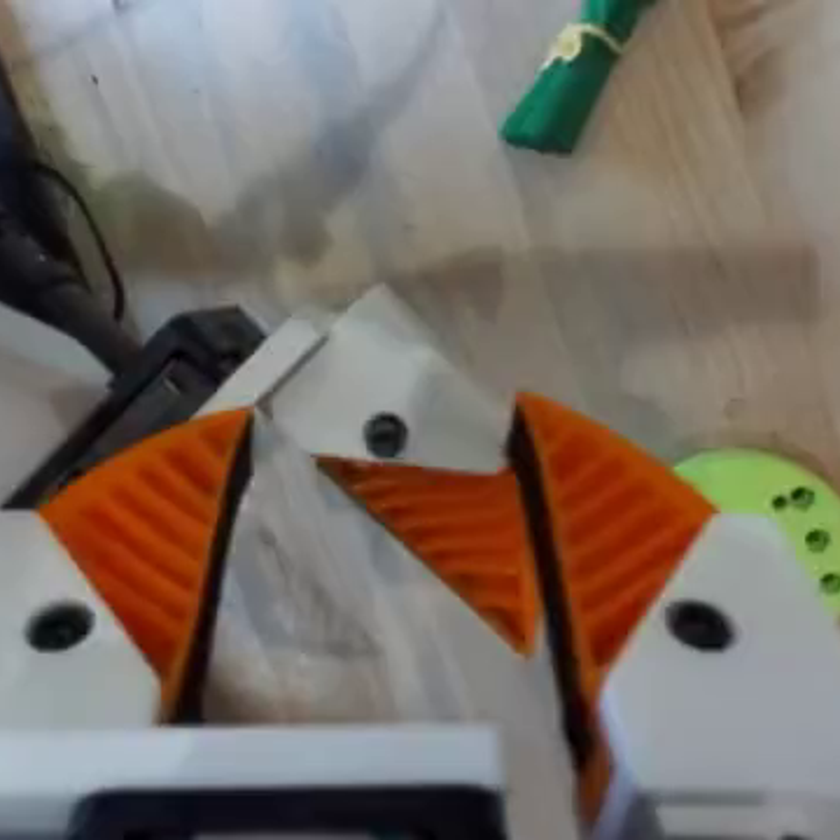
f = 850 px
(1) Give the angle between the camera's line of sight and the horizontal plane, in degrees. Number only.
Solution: 77
